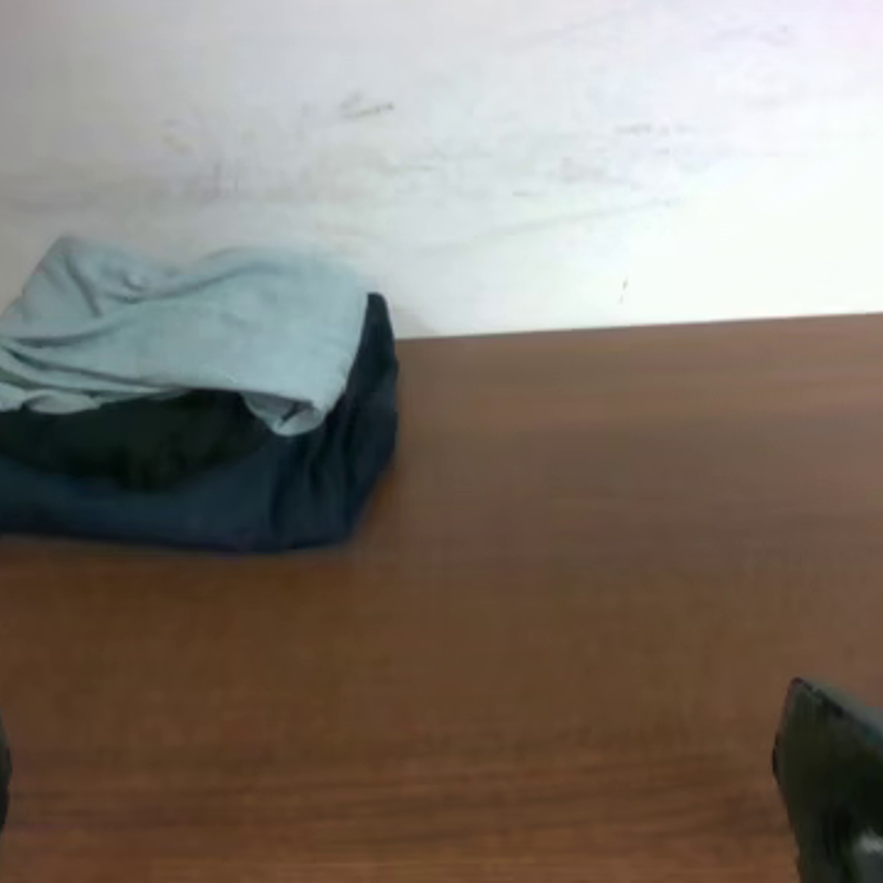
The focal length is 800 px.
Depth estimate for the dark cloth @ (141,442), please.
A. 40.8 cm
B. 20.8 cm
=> A.
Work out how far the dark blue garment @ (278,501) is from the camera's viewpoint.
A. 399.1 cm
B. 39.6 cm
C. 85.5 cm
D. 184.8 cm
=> B.
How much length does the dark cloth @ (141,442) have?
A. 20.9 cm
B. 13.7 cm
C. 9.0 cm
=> B.
